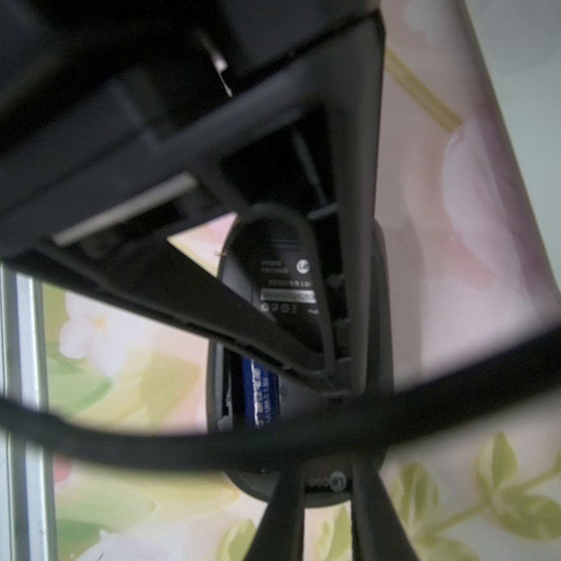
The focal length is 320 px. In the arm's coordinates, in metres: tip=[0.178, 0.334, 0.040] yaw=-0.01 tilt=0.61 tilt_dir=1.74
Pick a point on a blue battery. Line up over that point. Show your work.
Blue battery: at (260, 382)
Going straight down, the gripper lands at: (327, 467)
Gap right in the picture: about -0.022 m
Gap up in the picture: about 0.022 m
Picture right, in the arm's axes = (cos(yaw), sin(yaw)) = (cos(-0.01), sin(-0.01)) = (1.000, -0.010)
Picture up, in the arm's axes = (-sin(yaw), cos(yaw)) = (0.010, 1.000)
Move = gap right * picture right + gap up * picture up = -0.022 * (1.000, -0.010) + 0.022 * (0.010, 1.000) = (-0.022, 0.022) m
New position = tip + move = (0.178, 0.334) + (-0.022, 0.022) = (0.156, 0.356) m
Distance to move = sqrt((-0.022)^2 + 0.022^2) = 0.031 m
Lined up to begin with (within 0.02 m)? 0.031 >= 0.02, so no
